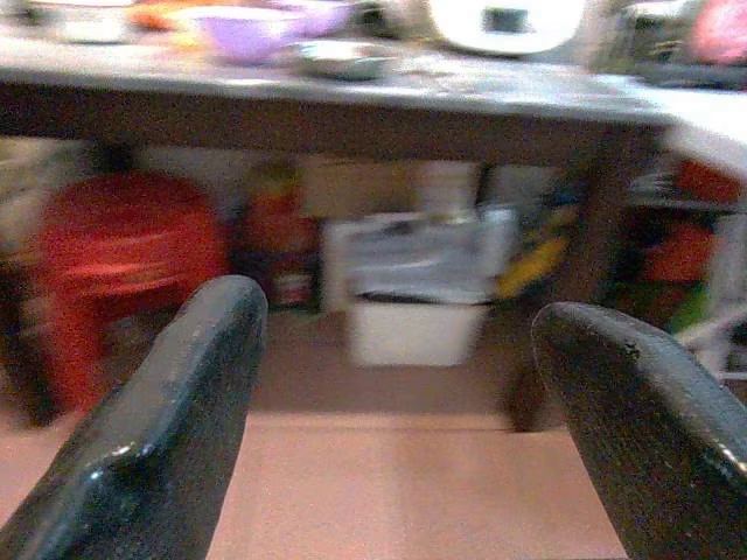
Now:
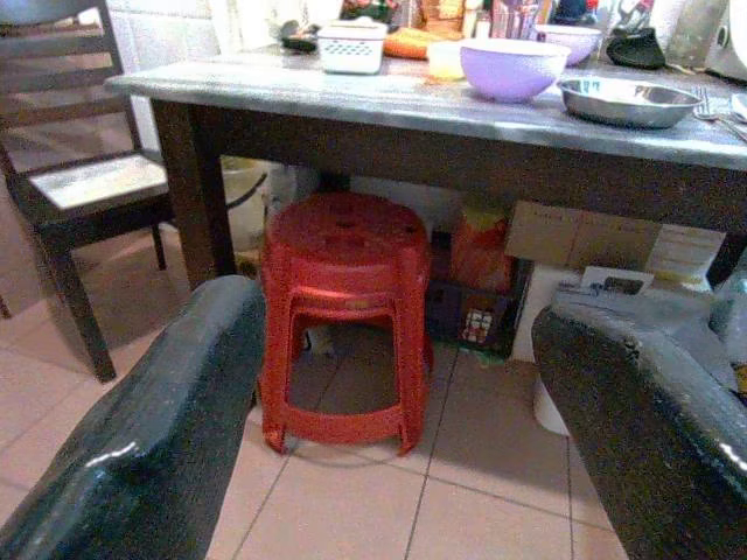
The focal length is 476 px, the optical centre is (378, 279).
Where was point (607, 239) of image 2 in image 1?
[384, 189]
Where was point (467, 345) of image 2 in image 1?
[281, 308]
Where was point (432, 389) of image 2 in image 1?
hidden
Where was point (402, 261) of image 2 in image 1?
[185, 228]
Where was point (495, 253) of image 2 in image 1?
[293, 216]
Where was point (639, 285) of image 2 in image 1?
[413, 224]
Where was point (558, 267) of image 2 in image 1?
[346, 220]
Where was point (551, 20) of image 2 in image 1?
out of view
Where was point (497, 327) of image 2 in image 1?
[310, 285]
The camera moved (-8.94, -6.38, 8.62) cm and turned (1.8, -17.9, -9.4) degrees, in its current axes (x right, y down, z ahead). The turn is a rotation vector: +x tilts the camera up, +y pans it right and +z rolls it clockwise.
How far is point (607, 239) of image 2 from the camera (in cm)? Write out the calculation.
Match in image 1: (384, 189)
Lens distortion: small
Without the rotation = (384, 189) rotated by (-1.8, 17.9, 9.4) degrees = (552, 215)
Shift in x = 552 - 607 = -55 px
Pixels from centre = 552 - 378 = 174 px
Depth = (focal length * move right - pixels from centre * move ahead) / shift = (476 * (-8.94) - 174 * 8.62) / (-55) = (-4255.44 - 1499.88) / (-55) = -5755.32 / (-55) = 104.6 cm
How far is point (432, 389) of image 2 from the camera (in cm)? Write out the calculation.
Match in image 1: hidden, so can't triangulate
Estimated depth ~ 113.6 cm
